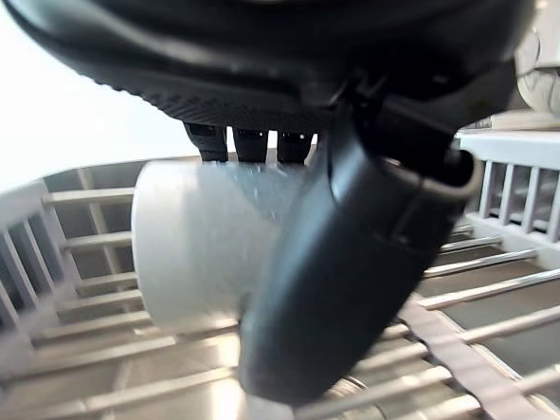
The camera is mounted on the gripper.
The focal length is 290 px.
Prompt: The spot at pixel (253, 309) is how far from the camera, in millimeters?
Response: 75 mm

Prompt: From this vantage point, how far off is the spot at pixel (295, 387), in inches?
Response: 2.7 in

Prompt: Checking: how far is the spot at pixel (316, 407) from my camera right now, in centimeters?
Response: 10.7 cm

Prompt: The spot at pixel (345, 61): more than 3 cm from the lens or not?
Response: yes

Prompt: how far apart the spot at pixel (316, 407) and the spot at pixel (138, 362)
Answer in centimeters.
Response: 9.2 cm

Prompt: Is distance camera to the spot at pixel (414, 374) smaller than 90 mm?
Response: no

